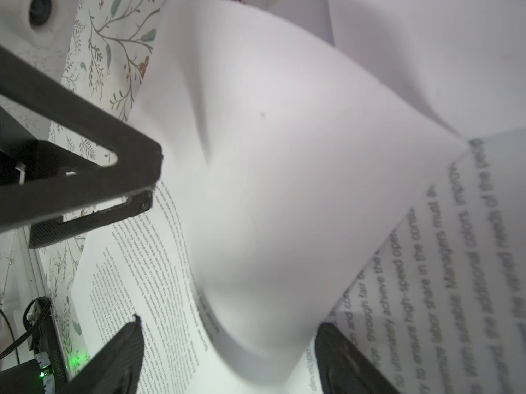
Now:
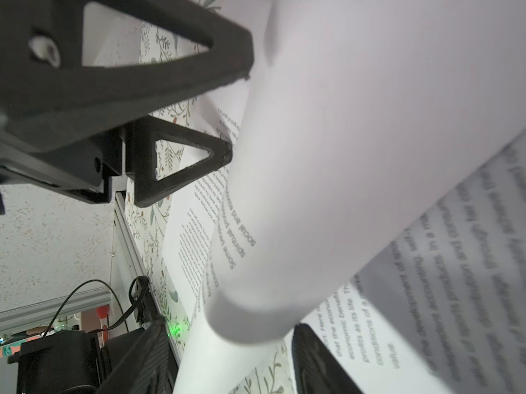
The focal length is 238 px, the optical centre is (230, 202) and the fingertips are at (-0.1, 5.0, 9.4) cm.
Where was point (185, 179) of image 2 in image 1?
[96, 225]
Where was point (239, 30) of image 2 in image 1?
[149, 143]
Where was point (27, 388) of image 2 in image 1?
out of view
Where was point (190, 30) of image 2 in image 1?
[97, 139]
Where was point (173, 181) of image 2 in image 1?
[81, 226]
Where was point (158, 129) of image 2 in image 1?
[68, 164]
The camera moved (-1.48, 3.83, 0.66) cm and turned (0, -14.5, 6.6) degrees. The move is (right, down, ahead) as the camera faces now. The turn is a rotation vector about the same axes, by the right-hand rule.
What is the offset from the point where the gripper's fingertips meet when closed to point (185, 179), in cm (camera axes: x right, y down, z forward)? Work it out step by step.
Same point in image 1: (96, 225)
Lens distortion: small
With the camera's turn undone = (96, 225) rotated by (0, 14.5, -6.6) degrees = (170, 233)
Disparity in y = 233 - 179 = 54 px
Pixels from centre = 233 - 202 = 31 px
Depth = (focal length * move down - pixels from centre * move ahead) / disparity = (238 * 3.83 - 31 * 0.66) / 54 = (911.54 - 20.46) / 54 = 891.08 / 54 = 16.5 cm
Right of the camera ≈ -3.1 cm
Down from the camera ≈ -1.4 cm
Offset = (right, down, depth) - fingertips = (-3.1, -1.4, 16.5) - (-0.1, 5.0, 9.4) = (-3.0, -6.4, 7.1) cm
Would the fingertips close on that exact spot? no
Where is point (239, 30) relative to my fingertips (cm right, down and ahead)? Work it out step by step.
Same point in image 1: (149, 143)
Lens distortion: small
With the camera's turn undone = (149, 143) rotated by (0, 14.5, -6.6) degrees = (206, 152)
Disparity in y = 152 - 30 = 122 px
Pixels from centre = 152 - 202 = -50 px
Depth = (focal length * move down - pixels from centre * move ahead) / disparity = (238 * 3.83 - (-50) * 0.66) / 122 = (911.54 - (-33)) / 122 = 944.54 / 122 = 7.7 cm
Right of the camera ≈ 0.3 cm
Down from the camera ≈ -5.3 cm
Offset = (right, down, depth) - fingertips = (0.3, -5.3, 7.7) - (-0.1, 5.0, 9.4) = (0.4, -10.3, -1.7) cm
Would the fingertips close on that exact spot? no
